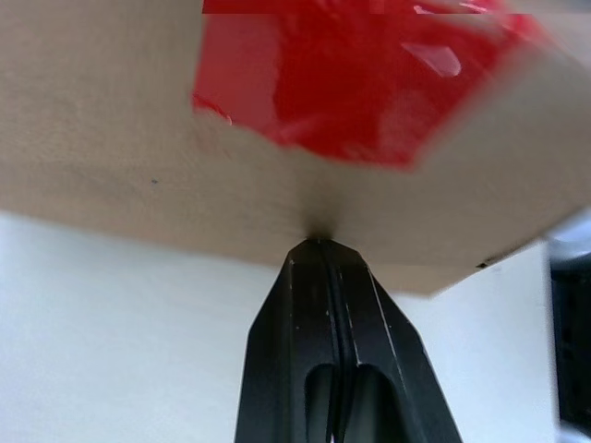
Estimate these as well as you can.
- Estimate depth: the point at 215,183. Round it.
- Its depth is about 7 centimetres.
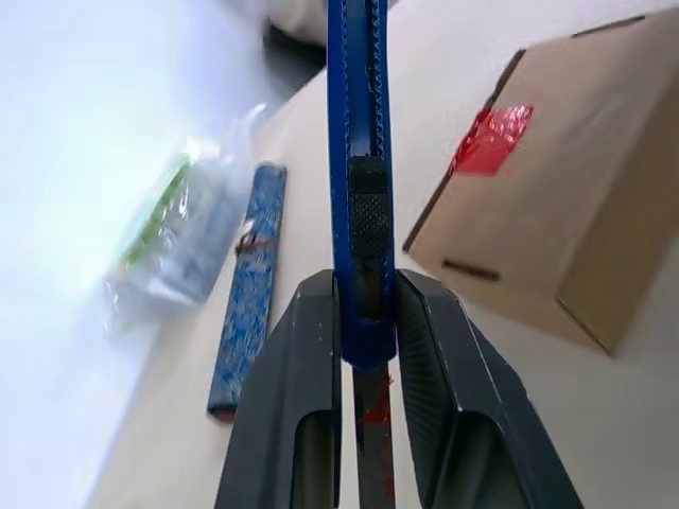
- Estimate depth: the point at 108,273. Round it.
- Its depth is about 59 centimetres.
